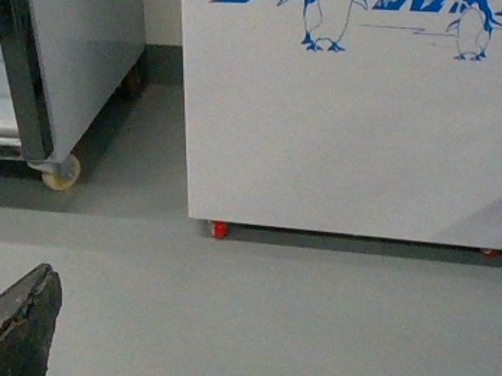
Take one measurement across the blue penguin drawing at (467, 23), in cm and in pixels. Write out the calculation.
True size ≈ 6.7 cm
Endpoints: (454, 4), (485, 48)
Size in the image = √((485 - 454)² + (48 - 4)²) = 54 px
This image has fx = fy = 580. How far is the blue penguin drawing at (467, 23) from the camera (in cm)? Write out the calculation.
Depth = focal length · true size / size in the image = 580 · 6.7 / 54 = 72.0 cm
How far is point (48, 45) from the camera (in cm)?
82.0
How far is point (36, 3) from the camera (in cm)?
77.9
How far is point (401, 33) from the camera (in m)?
0.70
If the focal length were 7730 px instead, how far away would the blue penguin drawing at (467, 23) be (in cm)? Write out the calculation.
Depth = focal length · true size / size in the image = 7730 · 6.7 / 54 = 959.1 cm
